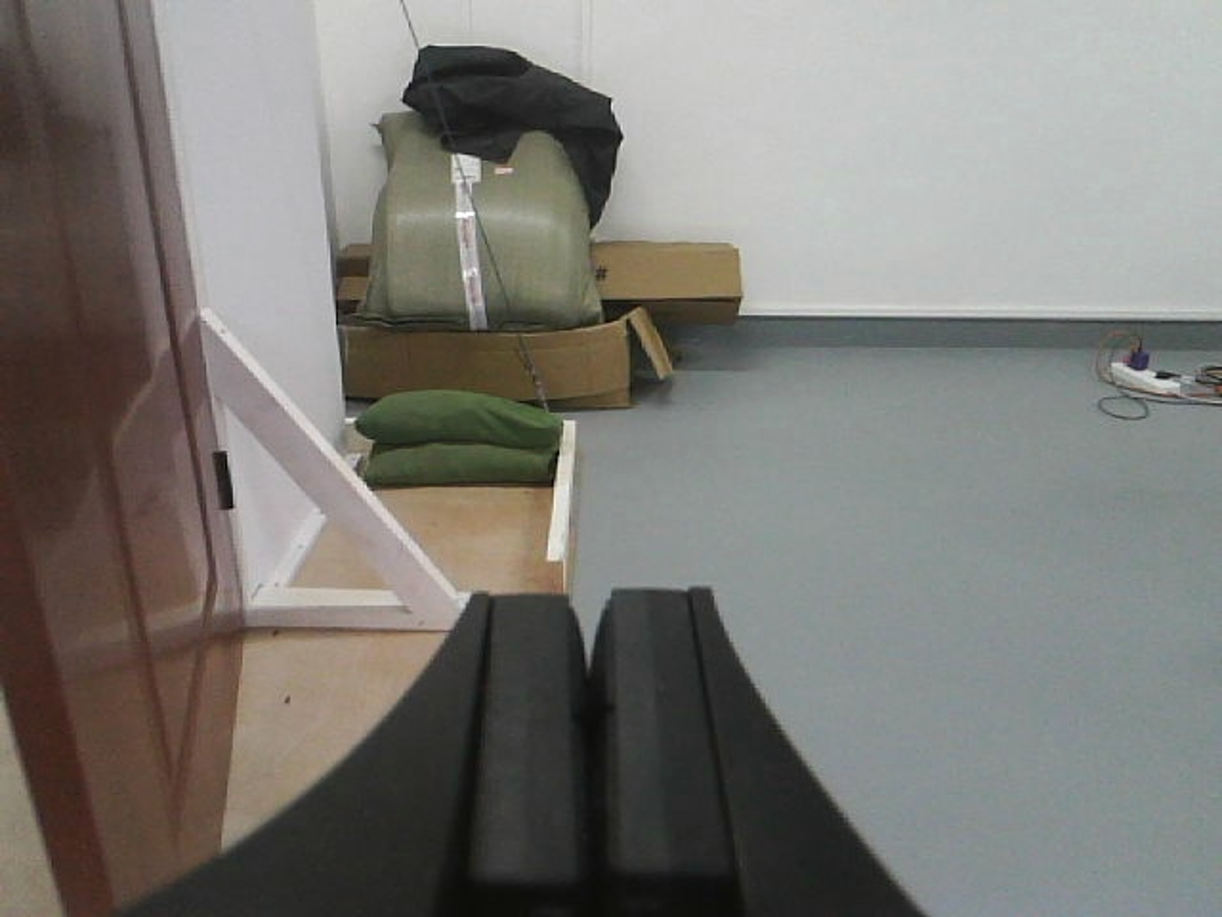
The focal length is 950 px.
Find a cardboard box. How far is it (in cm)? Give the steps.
Position in the image: (690, 281)
Edge pixels: (667, 243), (667, 321)
Span in pixels = 321 - 243 = 78 px
True span ≈ 23.1 cm
Depth = focal length * true span / span in pixels = 950 * 23.1 / 78 = 281.3 cm
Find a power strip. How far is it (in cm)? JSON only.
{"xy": [1127, 377], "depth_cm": 283.1}
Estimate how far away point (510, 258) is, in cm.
246.8
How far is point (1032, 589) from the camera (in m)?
1.828
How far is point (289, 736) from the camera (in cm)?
142.2
